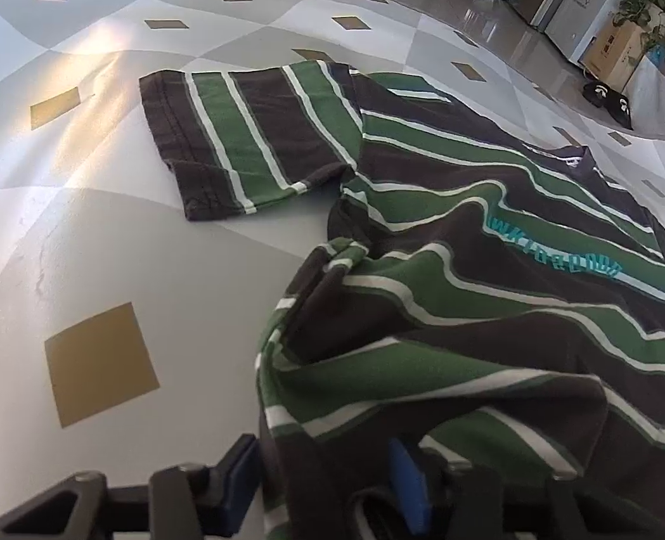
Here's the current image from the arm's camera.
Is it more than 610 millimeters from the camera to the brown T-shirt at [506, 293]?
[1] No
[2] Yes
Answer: [1]
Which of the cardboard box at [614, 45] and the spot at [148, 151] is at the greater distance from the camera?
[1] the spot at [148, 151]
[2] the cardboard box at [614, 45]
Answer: [2]
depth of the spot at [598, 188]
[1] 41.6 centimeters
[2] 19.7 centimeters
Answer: [1]
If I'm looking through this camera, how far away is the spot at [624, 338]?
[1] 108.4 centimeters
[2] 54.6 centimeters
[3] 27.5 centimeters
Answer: [3]
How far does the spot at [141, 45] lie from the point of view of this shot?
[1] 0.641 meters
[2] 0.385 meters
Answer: [2]
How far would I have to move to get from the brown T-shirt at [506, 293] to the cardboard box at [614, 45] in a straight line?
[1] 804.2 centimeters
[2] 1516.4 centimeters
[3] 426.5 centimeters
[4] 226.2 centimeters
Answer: [4]
